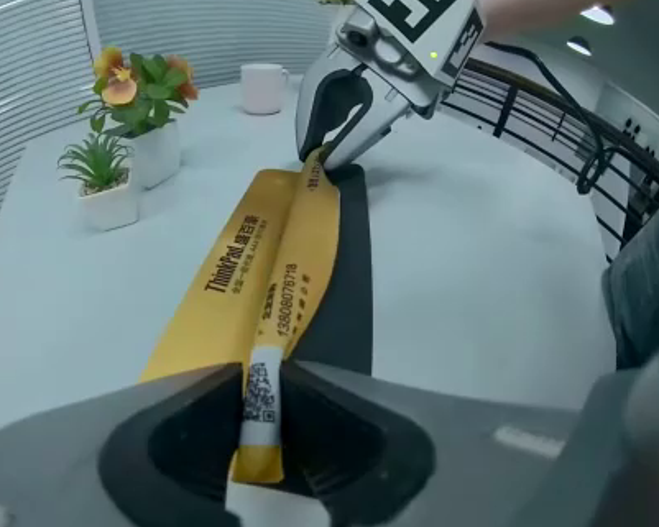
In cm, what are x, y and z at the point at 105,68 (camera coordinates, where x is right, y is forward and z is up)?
(-18.4, 11.8, 17.5)

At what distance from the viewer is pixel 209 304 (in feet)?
0.501

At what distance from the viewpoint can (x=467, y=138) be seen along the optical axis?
1.676 feet

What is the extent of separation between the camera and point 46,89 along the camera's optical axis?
11.76 inches

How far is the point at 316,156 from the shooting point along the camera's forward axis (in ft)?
0.722

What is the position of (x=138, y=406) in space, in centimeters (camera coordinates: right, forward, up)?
(-5.1, 5.2, -4.4)

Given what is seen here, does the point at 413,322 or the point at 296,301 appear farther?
the point at 413,322

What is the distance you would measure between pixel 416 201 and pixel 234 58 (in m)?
0.936

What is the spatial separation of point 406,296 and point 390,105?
0.490 feet

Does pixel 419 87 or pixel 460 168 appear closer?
pixel 419 87

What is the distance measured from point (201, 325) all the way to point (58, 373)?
4.06 inches

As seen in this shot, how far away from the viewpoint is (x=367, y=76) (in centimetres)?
18.1

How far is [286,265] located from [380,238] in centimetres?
11.3

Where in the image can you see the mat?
(263, 279)

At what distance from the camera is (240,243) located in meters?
0.194

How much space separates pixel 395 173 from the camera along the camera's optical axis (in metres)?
0.327

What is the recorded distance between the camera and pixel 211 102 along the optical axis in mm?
454
